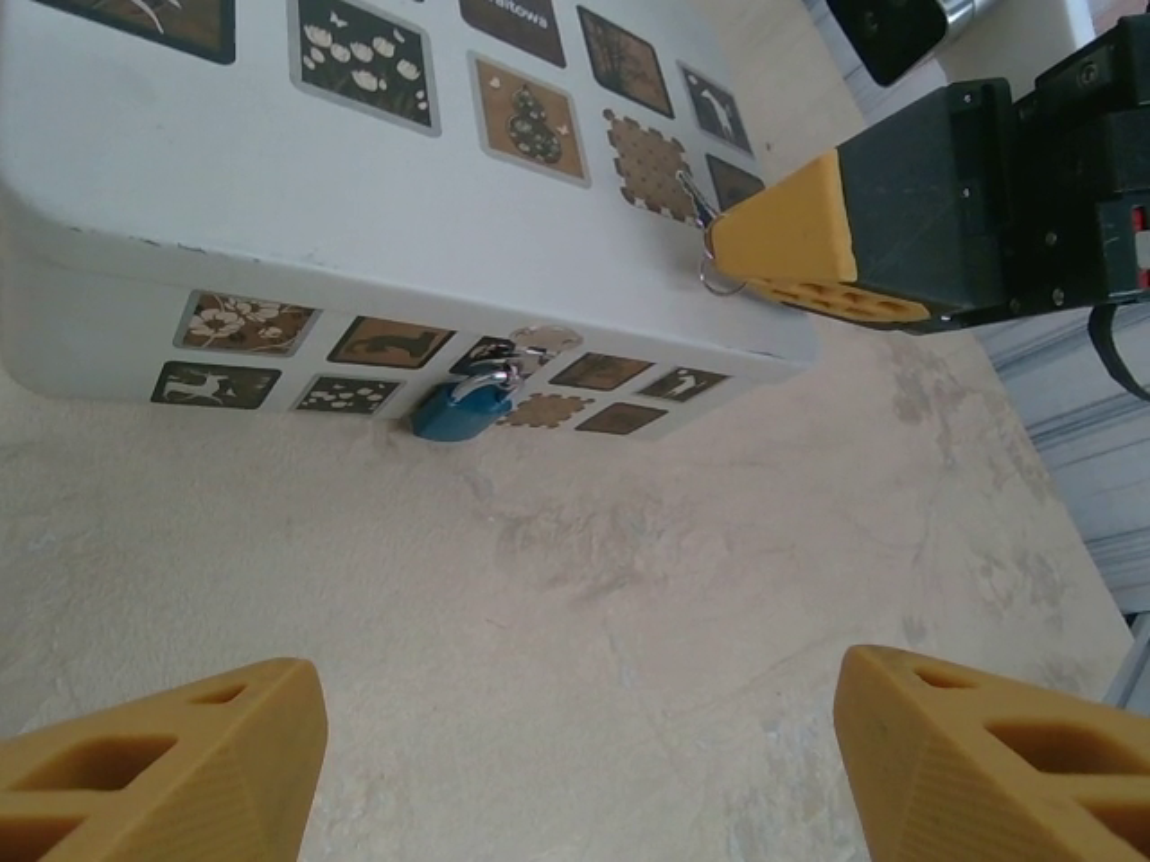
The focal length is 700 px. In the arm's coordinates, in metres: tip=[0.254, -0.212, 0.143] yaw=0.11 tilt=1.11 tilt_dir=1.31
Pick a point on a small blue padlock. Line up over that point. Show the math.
Small blue padlock: at (459, 406)
Where the gripper would land: (286, 753)
Gap right in the image ≈ 0.023 m
Gap up in the image ≈ 0.098 m
Image right, in the arm's axes = (cos(yaw), sin(yaw)) = (cos(0.11), sin(0.11)) = (0.994, 0.110)
Image up, in the arm's axes = (-sin(yaw), cos(yaw)) = (-0.110, 0.994)
Move = gap right * image right + gap up * image up = 0.023 * (0.994, 0.110) + 0.098 * (-0.110, 0.994) = (0.012, 0.100) m
Target = tip + move = (0.254, -0.212) + (0.012, 0.100) = (0.266, -0.112) m
Distance to move = sqrt(0.012^2 + 0.100^2) = 0.101 m
Already lined up (within 0.02 m)? 0.101 >= 0.02, so no
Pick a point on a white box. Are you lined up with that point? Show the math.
White box: at (272, 180)
Where the gripper would land: (286, 753)
Gap right in the image ≈ -0.050 m
Gap up in the image ≈ 0.101 m
Image right, in the arm's axes = (cos(yaw), sin(yaw)) = (cos(0.11), sin(0.11)) = (0.994, 0.110)
Image up, in the arm's axes = (-sin(yaw), cos(yaw)) = (-0.110, 0.994)
Move = gap right * image right + gap up * image up = -0.050 * (0.994, 0.110) + 0.101 * (-0.110, 0.994) = (-0.061, 0.095) m
Target = tip + move = (0.254, -0.212) + (-0.061, 0.095) = (0.193, -0.117) m
Distance to move = sqrt((-0.061)^2 + 0.095^2) = 0.113 m
Lined up (within 0.02 m)? 0.113 >= 0.02, so no
